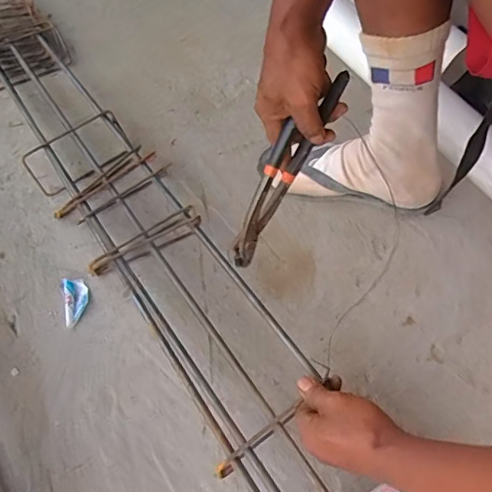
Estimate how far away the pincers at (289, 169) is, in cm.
49.3
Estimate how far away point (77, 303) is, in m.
0.600
